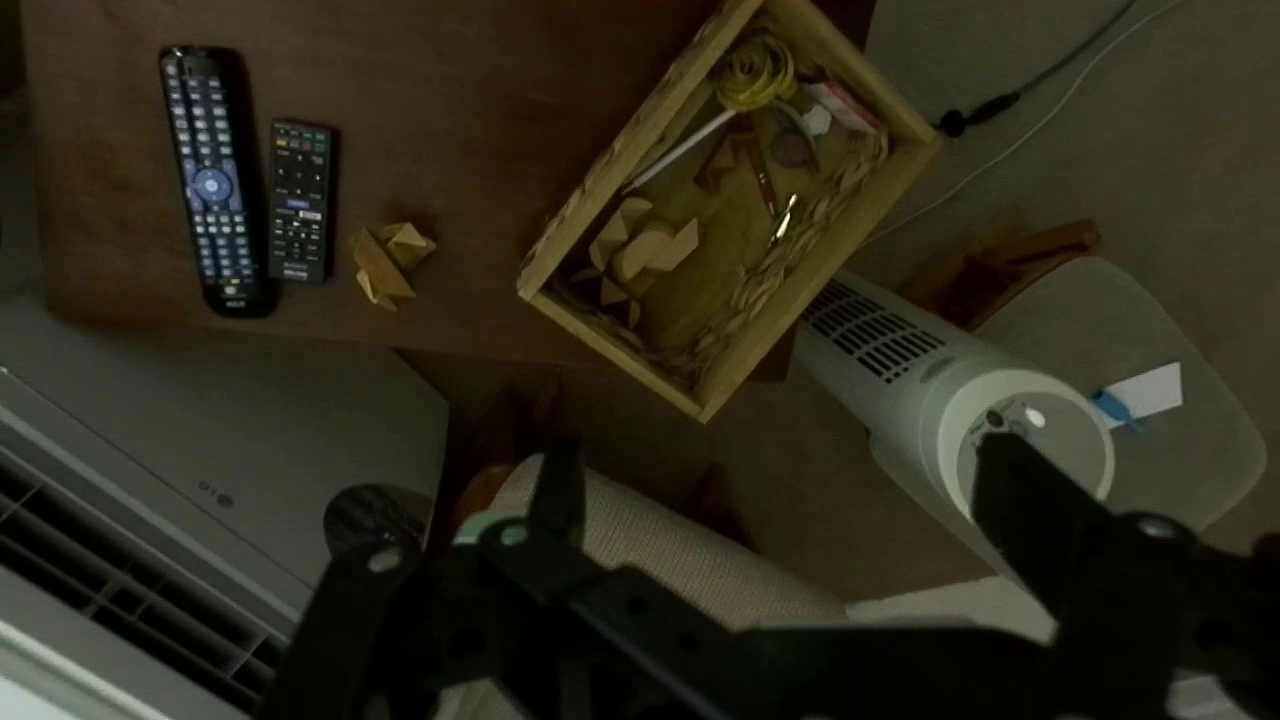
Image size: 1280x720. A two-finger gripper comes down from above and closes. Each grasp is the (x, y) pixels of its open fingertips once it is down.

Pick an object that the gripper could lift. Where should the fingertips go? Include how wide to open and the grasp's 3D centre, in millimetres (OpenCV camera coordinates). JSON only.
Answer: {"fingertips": [[344, 246], [434, 279]], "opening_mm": 73, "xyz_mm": [-206, -82, 594]}

